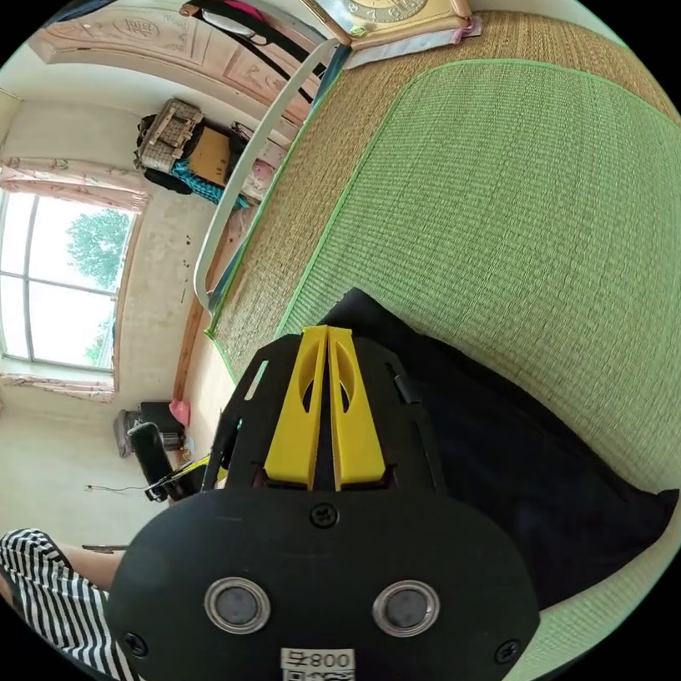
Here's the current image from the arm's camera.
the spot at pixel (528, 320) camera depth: 15.0 cm
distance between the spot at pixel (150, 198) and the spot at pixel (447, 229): 243.7 cm
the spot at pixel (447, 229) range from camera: 19.9 cm
